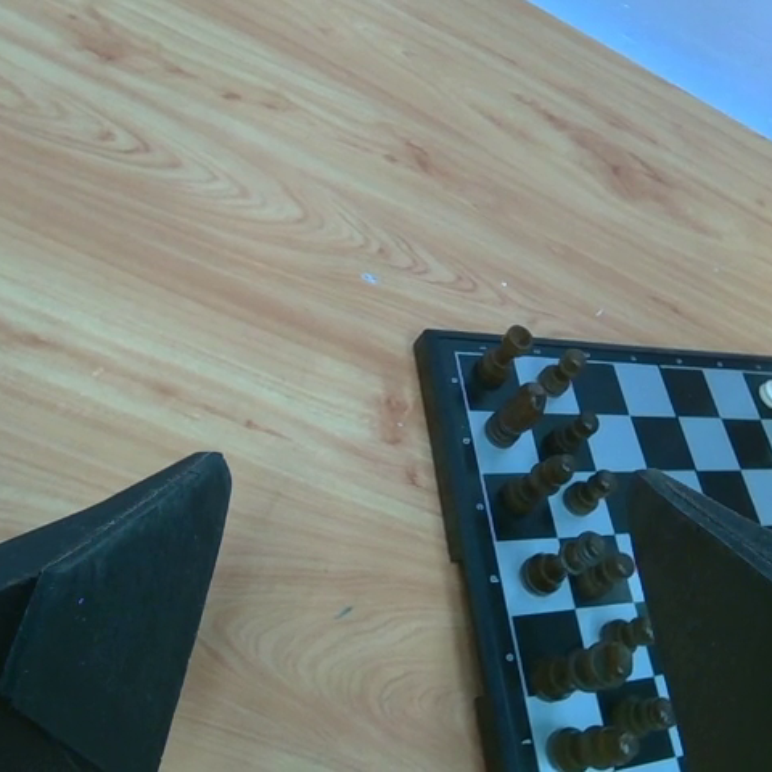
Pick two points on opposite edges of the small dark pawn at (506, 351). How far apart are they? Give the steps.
Actual span ≈ 3.5 cm
Opposite edges: (480, 385), (525, 328)
Span in the image = √((525 − 480)² + (385 − 328)²) = 73 px
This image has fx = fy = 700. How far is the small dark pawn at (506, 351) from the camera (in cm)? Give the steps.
Depth = focal length × actual span ÷ span in the image = 700 × 3.5 ÷ 73 = 33.6 cm
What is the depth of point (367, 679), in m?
0.269
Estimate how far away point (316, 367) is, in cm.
32.7
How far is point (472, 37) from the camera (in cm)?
50.9
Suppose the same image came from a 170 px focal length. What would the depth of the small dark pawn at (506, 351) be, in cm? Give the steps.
Depth = focal length × actual span ÷ span in the image = 170 × 3.5 ÷ 73 = 8.2 cm
